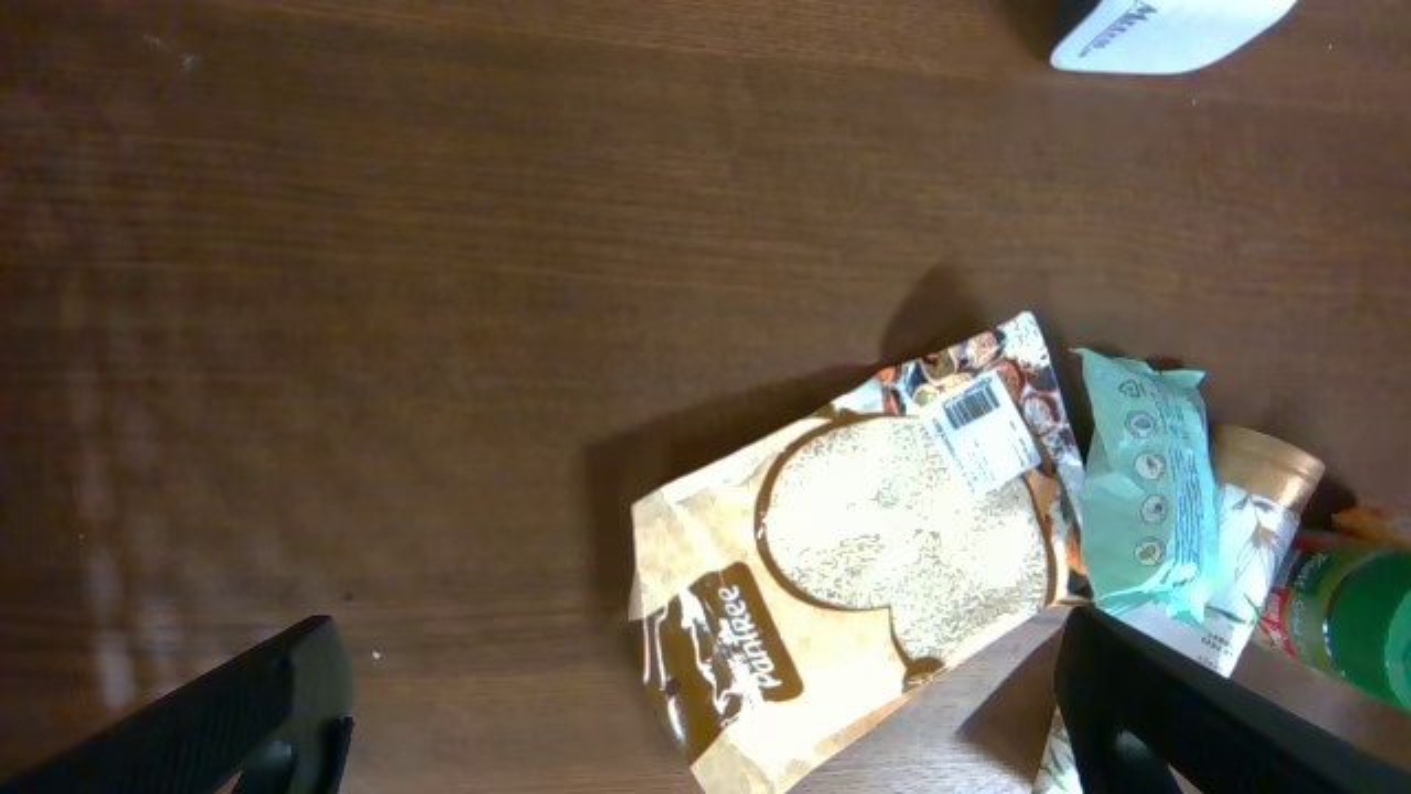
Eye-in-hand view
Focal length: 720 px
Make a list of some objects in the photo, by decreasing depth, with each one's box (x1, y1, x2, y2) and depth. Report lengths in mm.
- green jar: [1259, 532, 1411, 710]; 315 mm
- light green tissue packet: [1078, 351, 1219, 626]; 303 mm

